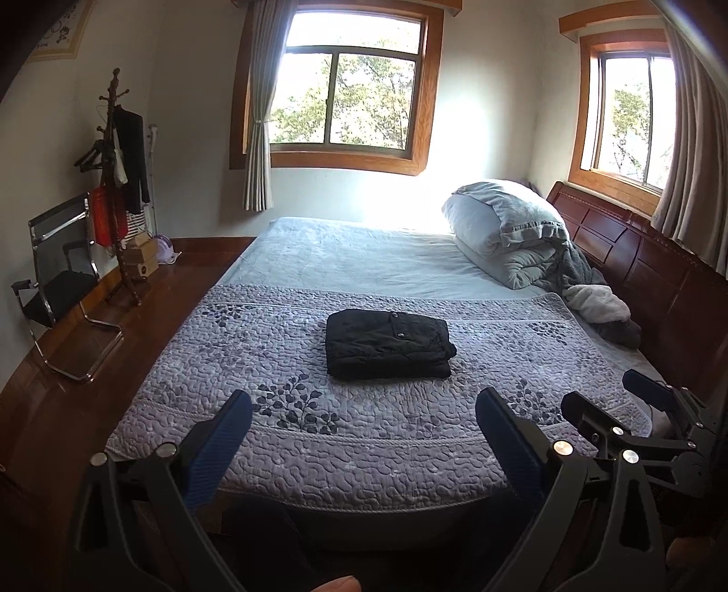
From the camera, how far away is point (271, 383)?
2.060 ft

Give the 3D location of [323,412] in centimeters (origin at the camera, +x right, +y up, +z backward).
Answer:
(-8.7, -22.3, -57.9)

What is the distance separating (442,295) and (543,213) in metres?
0.72

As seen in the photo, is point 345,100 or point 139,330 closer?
point 139,330

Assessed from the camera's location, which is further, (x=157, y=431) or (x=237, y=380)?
(x=237, y=380)

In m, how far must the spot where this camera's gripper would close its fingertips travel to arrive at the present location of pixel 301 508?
0.45

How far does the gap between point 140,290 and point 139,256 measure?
289mm

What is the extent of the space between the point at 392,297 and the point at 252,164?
168.4cm

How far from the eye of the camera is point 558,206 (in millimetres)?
1637

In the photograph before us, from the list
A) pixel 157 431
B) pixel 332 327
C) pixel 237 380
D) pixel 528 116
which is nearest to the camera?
pixel 157 431

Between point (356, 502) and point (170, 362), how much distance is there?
58.6 centimetres

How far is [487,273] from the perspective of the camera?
1.35 meters

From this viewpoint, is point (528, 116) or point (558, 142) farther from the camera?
point (528, 116)

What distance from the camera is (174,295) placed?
5.899ft

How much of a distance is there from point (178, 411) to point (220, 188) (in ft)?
7.33

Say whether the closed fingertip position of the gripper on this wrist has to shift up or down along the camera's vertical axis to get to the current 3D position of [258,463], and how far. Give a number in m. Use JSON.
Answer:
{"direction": "down", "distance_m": 0.258}

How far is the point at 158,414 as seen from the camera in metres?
0.48

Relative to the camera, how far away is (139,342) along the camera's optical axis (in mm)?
1323

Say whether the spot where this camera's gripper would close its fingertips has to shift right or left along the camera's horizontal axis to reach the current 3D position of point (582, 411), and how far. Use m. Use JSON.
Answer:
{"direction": "right", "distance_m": 0.126}

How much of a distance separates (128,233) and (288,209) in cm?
144.5

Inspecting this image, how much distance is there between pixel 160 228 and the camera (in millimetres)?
2197

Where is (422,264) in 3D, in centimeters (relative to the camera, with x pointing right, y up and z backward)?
(30.0, 23.0, -139.2)

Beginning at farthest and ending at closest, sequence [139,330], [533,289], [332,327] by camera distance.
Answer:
[139,330] > [533,289] > [332,327]

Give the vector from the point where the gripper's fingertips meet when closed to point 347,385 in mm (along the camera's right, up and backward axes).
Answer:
(-37, -147, -522)

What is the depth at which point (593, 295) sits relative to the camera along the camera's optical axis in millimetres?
958

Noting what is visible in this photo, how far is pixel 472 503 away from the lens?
439mm

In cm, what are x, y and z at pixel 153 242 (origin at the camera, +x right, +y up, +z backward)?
(-188.9, 60.6, -194.1)
